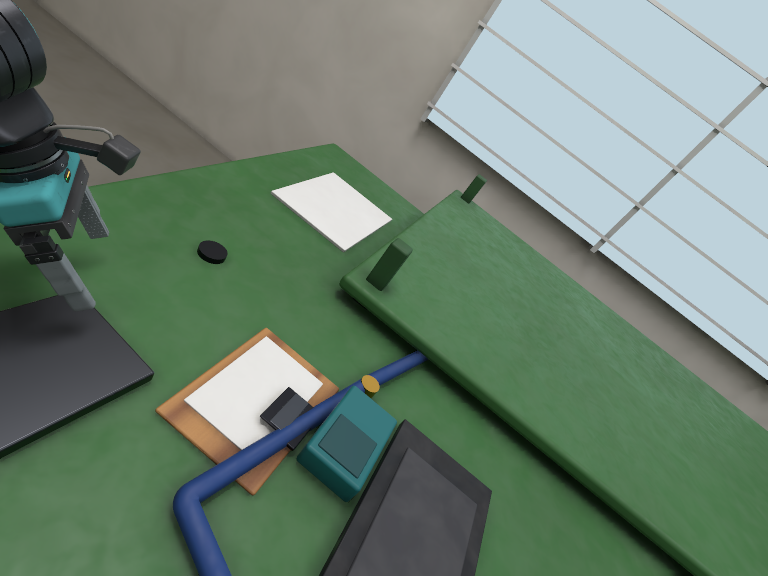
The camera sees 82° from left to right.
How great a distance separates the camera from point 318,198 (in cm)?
100.8

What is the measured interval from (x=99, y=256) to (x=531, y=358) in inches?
30.59

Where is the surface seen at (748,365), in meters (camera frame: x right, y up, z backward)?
(1.547, -0.329, -1.875)

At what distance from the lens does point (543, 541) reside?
0.637 metres

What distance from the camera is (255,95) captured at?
2.328 meters

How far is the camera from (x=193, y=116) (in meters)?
2.517

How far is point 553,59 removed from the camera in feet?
5.666

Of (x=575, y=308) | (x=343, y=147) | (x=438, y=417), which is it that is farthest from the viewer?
(x=343, y=147)

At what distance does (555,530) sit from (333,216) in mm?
717

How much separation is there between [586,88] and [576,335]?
3.656 feet

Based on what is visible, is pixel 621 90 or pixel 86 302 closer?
pixel 86 302

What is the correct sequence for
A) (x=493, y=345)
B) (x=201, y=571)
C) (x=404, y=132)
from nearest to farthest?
(x=201, y=571) < (x=493, y=345) < (x=404, y=132)

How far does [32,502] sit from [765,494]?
141.9 cm

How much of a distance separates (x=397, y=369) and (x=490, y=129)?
151.2 centimetres

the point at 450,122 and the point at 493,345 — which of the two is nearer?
the point at 493,345

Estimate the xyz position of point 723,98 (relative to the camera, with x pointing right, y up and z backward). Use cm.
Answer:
(121.6, 67.9, -158.2)

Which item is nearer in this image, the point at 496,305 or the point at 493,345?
the point at 493,345

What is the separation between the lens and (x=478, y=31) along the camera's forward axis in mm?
1786

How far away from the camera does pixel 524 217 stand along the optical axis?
80.81 inches

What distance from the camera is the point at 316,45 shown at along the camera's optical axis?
2115mm

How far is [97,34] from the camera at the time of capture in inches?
100.53

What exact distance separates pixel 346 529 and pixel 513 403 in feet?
1.280

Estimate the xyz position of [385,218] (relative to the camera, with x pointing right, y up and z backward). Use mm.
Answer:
(4, 177, -1126)
